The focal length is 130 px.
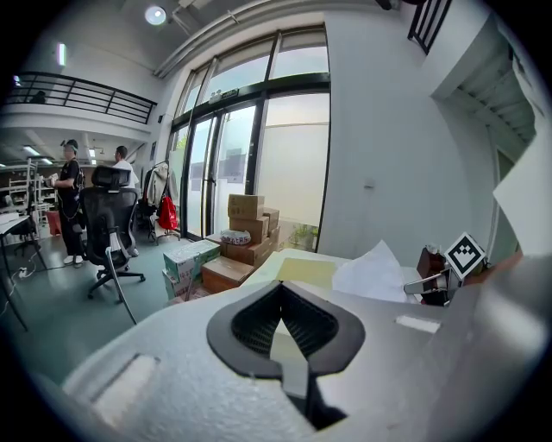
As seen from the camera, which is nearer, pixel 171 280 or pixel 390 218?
pixel 171 280

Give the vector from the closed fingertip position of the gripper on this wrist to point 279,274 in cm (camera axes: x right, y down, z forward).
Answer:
(-0.5, 9.9, 22.7)

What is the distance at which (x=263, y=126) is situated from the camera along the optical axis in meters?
1.546

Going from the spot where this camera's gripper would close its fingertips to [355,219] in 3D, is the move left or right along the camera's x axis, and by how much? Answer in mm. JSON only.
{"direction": "right", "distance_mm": 675}

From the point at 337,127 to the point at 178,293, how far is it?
5.673ft

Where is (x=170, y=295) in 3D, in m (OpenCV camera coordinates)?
(-0.682, 0.490, 0.616)

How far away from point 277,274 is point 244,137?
1.939 meters

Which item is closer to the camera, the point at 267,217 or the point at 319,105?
the point at 267,217

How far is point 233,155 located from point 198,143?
3.245ft

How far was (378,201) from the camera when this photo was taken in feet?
3.154

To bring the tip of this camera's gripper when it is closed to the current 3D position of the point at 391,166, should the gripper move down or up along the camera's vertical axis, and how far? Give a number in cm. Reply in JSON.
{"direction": "up", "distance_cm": 51.4}

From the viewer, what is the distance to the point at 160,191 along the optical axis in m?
1.830

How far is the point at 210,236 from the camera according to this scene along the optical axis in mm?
938

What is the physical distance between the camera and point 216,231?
2027 mm

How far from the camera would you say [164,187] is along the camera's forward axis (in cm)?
187.4

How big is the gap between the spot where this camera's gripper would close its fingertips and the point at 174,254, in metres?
0.784

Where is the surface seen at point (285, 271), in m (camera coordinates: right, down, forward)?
(0.021, 0.154, 0.363)

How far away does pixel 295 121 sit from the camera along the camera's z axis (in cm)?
142.4

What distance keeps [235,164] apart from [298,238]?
1364mm

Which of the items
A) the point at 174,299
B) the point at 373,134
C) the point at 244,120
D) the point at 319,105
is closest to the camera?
the point at 174,299

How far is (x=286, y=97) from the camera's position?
4.657 ft

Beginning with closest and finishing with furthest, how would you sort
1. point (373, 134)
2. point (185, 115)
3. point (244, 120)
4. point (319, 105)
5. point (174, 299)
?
point (174, 299) < point (373, 134) < point (319, 105) < point (244, 120) < point (185, 115)

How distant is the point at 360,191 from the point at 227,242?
1.151 meters

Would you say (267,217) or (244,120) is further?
(244,120)

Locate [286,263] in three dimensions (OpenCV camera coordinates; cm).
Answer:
(2.8, 14.2, 39.8)

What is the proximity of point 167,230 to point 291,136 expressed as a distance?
8.760ft

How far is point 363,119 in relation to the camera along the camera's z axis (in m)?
0.900
